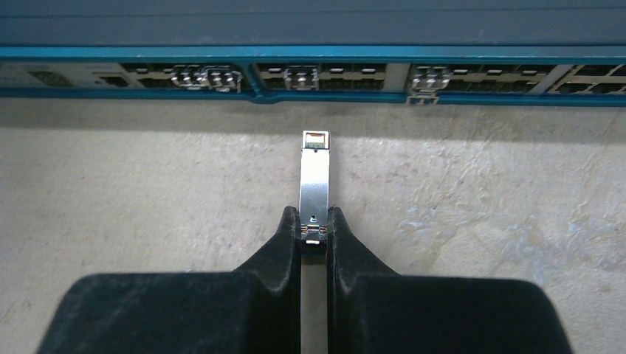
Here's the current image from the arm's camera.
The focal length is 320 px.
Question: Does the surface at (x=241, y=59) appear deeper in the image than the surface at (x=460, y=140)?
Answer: no

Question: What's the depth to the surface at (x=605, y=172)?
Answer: approx. 146 mm

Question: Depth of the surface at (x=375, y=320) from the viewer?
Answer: approx. 32 mm

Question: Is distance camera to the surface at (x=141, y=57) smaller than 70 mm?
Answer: no

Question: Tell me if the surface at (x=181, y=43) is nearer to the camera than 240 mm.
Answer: yes

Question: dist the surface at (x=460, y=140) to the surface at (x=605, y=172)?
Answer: approx. 66 mm

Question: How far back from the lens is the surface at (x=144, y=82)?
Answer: approx. 163 mm

